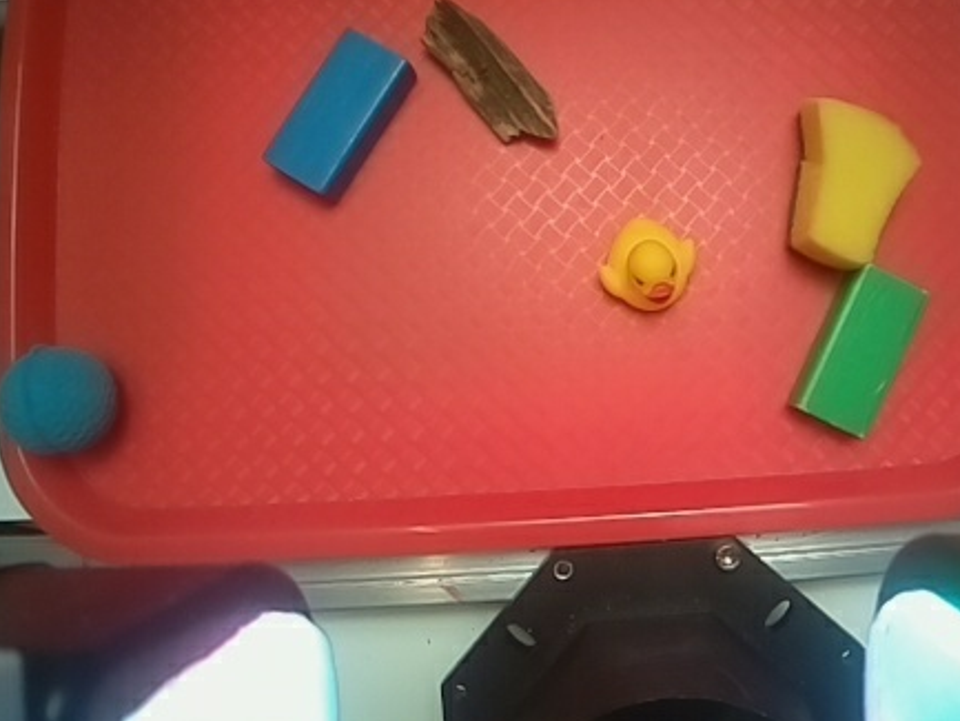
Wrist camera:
Input: Poking the duck so it moves away from the image's vertical centre line: right or left side?
[A] left [B] right
Output: [A]
Input: If the blue block at x=340, y=114 and the duck traded places, would the blue block at x=340, y=114 end up to the left or right of the duck?
[A] right [B] left
Output: [A]
Input: Would a gripper moving from the blue block at x=340, y=114 to the chip at x=493, y=72 need to go leftward in the frame?
[A] no [B] yes
Output: [A]
